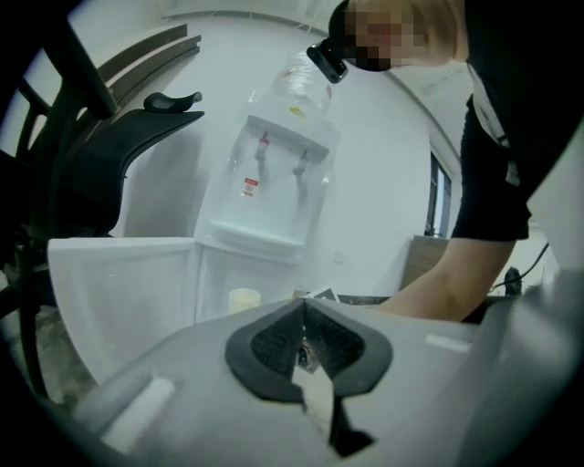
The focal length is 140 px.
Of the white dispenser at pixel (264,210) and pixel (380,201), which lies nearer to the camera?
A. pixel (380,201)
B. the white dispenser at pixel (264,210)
B.
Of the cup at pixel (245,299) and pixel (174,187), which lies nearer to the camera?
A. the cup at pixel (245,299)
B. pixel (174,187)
A.
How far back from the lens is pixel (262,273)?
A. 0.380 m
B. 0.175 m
A.
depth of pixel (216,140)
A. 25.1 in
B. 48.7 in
A.
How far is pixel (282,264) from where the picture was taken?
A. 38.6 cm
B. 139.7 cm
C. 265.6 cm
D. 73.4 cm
A.
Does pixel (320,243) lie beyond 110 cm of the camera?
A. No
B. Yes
A.
